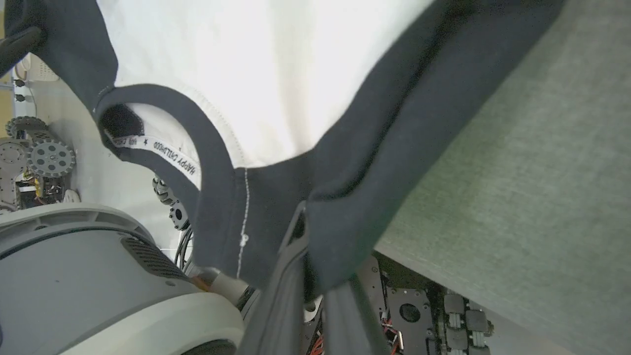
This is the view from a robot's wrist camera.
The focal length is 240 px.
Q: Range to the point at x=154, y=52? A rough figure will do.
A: 0.16 metres
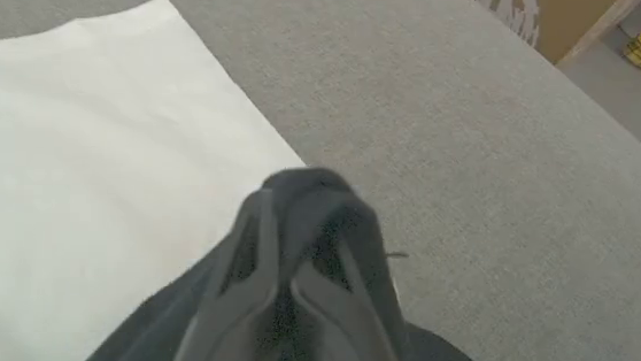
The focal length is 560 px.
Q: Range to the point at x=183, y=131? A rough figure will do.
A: 0.29 metres
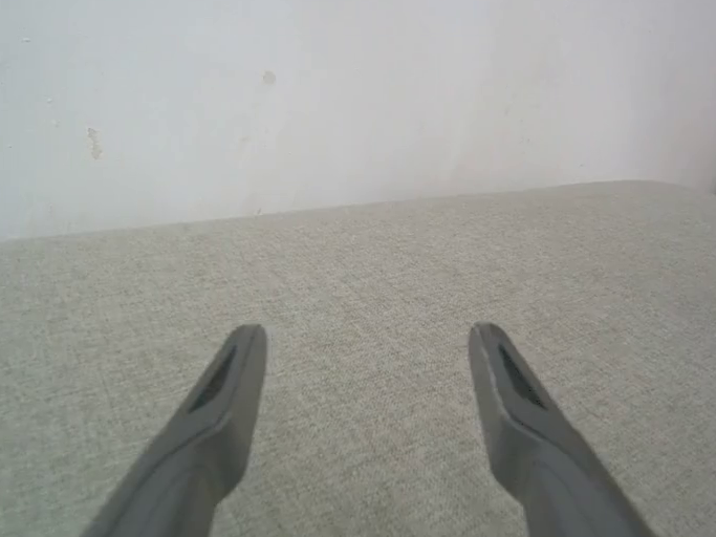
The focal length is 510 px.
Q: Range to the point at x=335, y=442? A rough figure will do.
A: 0.14 metres
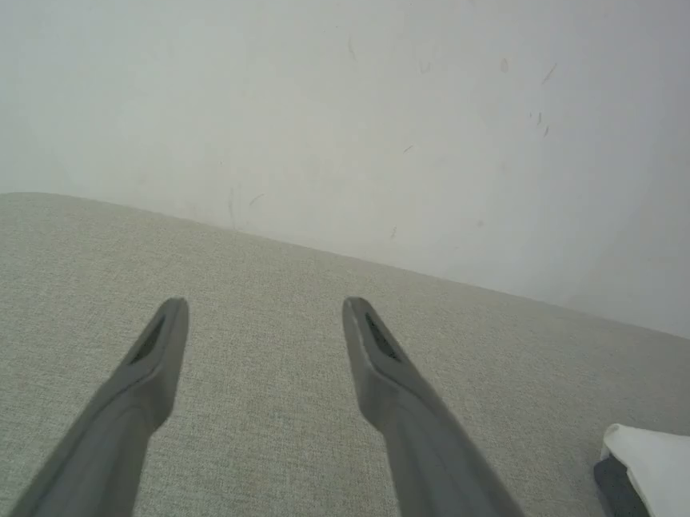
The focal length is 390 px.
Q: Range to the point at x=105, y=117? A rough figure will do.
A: 0.55 metres
